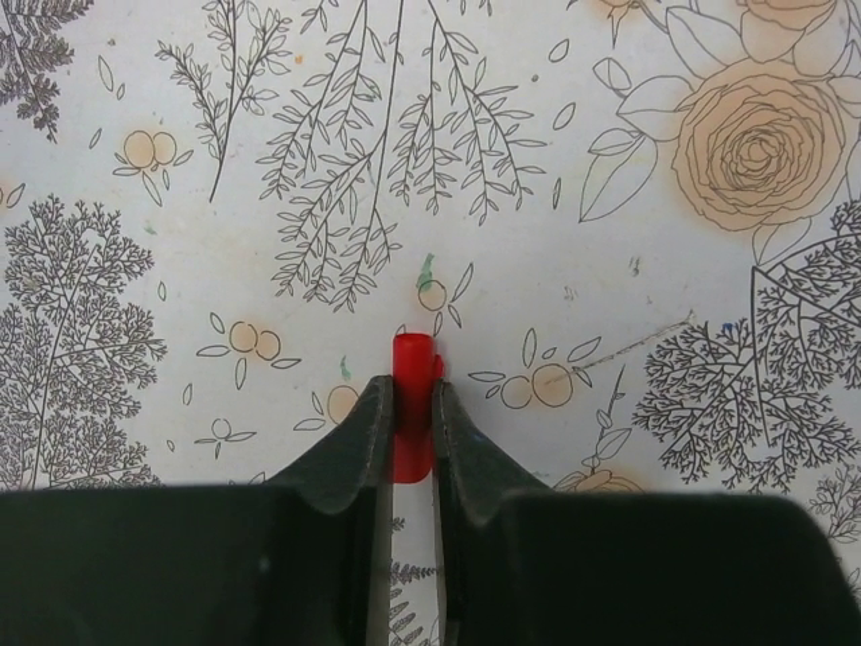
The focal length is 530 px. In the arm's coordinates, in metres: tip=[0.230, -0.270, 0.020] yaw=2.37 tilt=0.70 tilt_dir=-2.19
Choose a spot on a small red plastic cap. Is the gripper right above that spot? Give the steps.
Small red plastic cap: at (417, 364)
Where the gripper would land: (415, 391)
Error right in the image: about 0.001 m
Error up in the image: about 0.009 m
Image right, in the arm's axes = (cos(yaw), sin(yaw)) = (cos(2.37), sin(2.37)) = (-0.717, 0.697)
Image up, in the arm's axes = (-sin(yaw), cos(yaw)) = (-0.697, -0.717)
Move = error right * image right + error up * image up = 0.001 * (-0.717, 0.697) + 0.009 * (-0.697, -0.717) = (-0.007, -0.006) m
Goal = tip + move = (0.230, -0.270) + (-0.007, -0.006) = (0.223, -0.276) m
Distance to move = sqrt((-0.007)^2 + (-0.006)^2) = 0.009 m
Lined up (within 0.02 m)? 0.009 < 0.02, so yes
